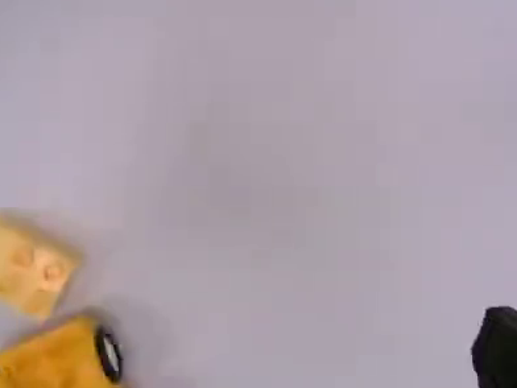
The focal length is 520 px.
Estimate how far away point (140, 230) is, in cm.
25.6
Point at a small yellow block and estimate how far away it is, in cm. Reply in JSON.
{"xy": [23, 268], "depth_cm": 23.2}
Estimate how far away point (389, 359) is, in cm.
27.1
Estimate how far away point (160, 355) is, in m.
0.262
